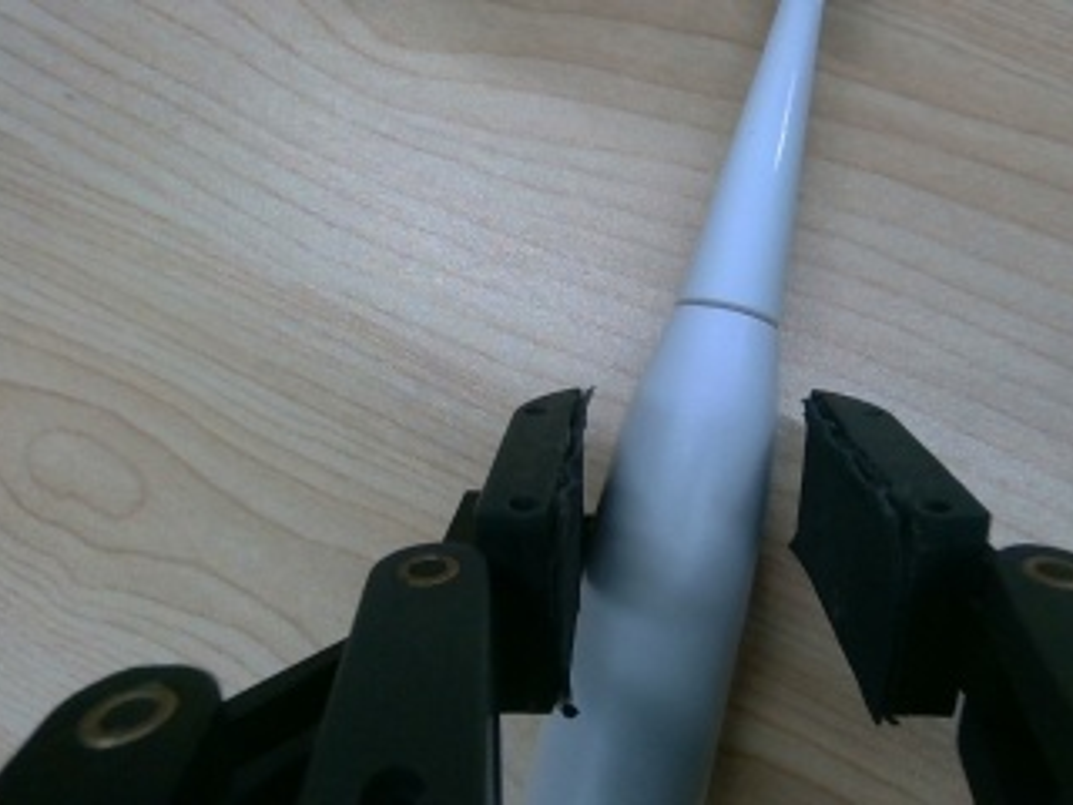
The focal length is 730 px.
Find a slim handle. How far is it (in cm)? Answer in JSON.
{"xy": [752, 219], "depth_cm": 10.9}
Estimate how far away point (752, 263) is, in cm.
10.8
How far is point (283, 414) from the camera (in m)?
0.127
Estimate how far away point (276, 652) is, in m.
0.122
